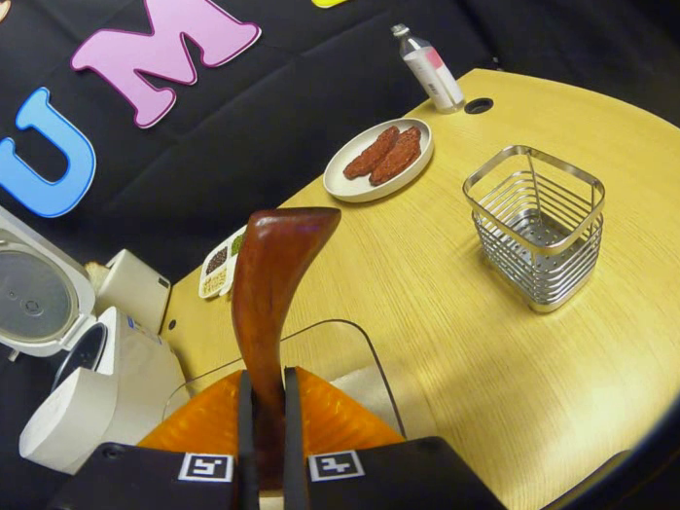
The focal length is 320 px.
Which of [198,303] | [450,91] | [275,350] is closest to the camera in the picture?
[275,350]

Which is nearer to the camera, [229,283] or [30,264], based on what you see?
[30,264]

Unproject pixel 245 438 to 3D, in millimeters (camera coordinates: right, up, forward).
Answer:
(-25, -67, 80)

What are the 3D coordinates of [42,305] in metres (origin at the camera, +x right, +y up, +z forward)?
(-0.481, -0.113, 0.334)

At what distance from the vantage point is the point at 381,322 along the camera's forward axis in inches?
12.21

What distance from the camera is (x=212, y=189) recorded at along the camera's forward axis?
26.31 inches

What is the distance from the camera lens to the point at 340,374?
0.290m

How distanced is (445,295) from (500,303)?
5.9 cm

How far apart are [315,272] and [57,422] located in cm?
37.2

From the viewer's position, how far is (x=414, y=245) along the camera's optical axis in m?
0.356

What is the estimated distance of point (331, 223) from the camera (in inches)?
3.77

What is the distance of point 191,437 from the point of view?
0.075 m

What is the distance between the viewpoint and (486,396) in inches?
7.85

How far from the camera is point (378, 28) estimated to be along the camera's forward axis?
0.538m

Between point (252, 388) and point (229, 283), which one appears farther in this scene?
point (229, 283)

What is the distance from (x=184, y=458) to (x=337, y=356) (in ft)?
0.849

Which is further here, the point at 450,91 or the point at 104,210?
the point at 104,210

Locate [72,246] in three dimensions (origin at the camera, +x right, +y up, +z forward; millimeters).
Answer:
(-719, 10, 620)

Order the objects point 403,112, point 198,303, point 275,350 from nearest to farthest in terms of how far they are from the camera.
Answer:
point 275,350
point 198,303
point 403,112

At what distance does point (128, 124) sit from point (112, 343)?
551 mm

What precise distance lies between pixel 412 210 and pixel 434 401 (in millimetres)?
260

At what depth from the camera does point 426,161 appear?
0.415 m

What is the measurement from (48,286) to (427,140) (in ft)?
2.182
